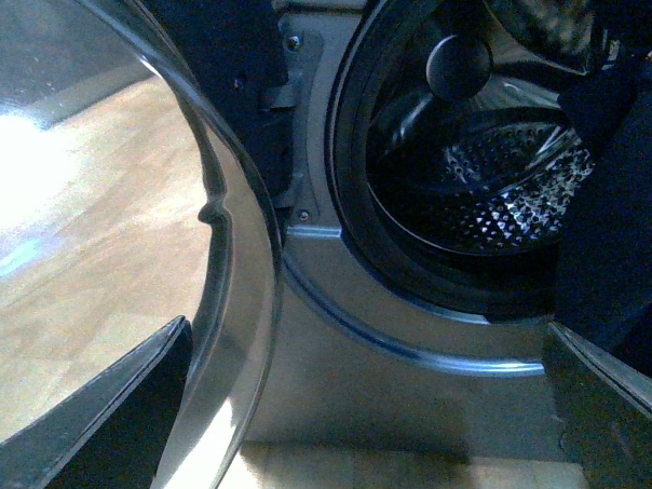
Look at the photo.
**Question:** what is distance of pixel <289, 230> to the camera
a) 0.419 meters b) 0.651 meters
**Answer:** a) 0.419 meters

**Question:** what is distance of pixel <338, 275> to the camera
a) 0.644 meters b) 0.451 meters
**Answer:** b) 0.451 meters

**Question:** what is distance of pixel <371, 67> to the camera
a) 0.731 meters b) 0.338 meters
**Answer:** b) 0.338 meters

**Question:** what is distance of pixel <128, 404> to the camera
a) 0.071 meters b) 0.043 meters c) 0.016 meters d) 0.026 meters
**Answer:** a) 0.071 meters

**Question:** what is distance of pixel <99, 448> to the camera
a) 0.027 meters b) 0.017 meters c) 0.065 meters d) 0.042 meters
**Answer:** c) 0.065 meters

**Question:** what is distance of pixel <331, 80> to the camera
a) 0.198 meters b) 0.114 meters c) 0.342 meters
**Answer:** c) 0.342 meters

